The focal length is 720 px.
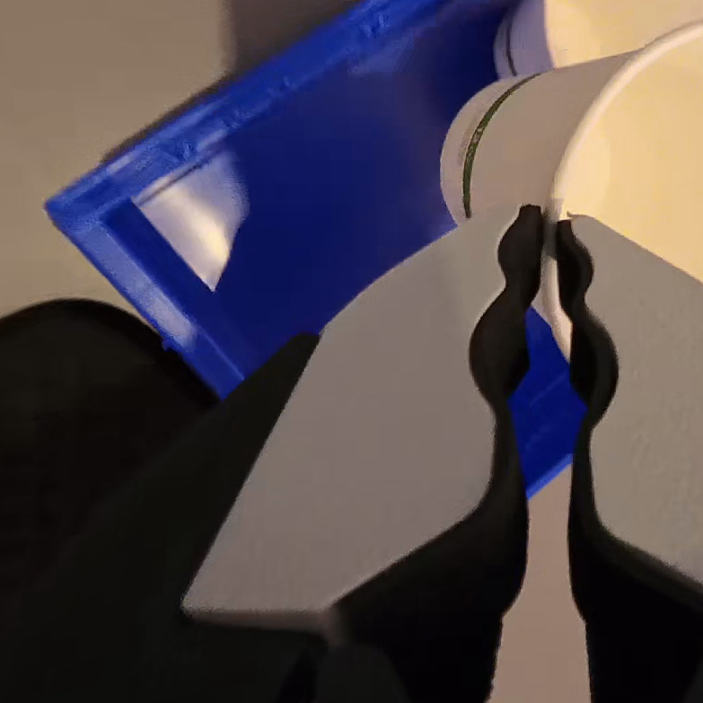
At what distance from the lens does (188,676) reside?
0.067 m

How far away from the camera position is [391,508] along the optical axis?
2.95 inches

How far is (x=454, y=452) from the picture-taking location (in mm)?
79

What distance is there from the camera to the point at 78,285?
0.388m

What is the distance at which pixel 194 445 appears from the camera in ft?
0.286

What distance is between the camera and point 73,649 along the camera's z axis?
71mm

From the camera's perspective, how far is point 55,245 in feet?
1.255
